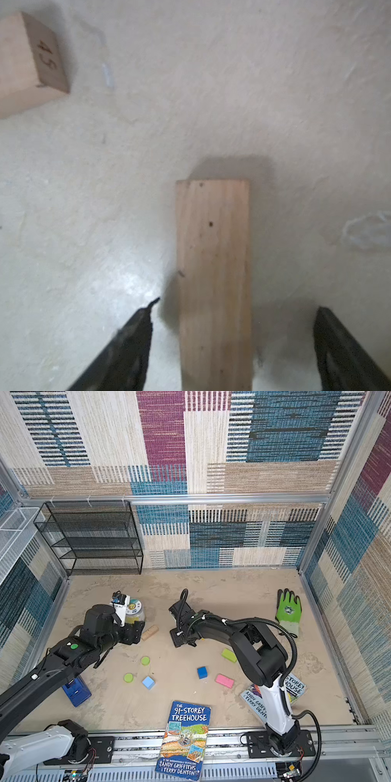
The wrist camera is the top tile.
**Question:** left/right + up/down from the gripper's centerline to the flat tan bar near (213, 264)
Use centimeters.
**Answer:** 0.5 centimetres left and 2.5 centimetres up

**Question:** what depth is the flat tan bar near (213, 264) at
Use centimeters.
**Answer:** 8.7 centimetres

